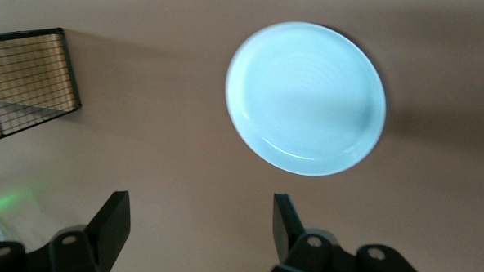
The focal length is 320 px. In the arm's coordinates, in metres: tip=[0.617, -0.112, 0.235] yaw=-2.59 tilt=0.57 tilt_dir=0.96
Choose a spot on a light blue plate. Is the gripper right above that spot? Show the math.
Light blue plate: at (306, 99)
Spot straight below the gripper: (319, 84)
Error right in the picture ≈ -0.014 m
Error up in the picture ≈ -0.022 m
Picture right, in the arm's axes = (cos(yaw), sin(yaw)) = (cos(-2.59), sin(-2.59)) = (-0.852, -0.524)
Picture up, in the arm's axes = (-sin(yaw), cos(yaw)) = (0.524, -0.852)
Move = error right × picture right + error up × picture up = -0.014 × (-0.852, -0.524) + (-0.022) × (0.524, -0.852) = (0.000, 0.026) m
New position = tip + move = (0.617, -0.112) + (0.000, 0.026) = (0.617, -0.086) m
Distance to move = √(0.000² + 0.026²) = 0.026 m
Lined up (within 0.02 m)? 0.026 ≥ 0.02, so no
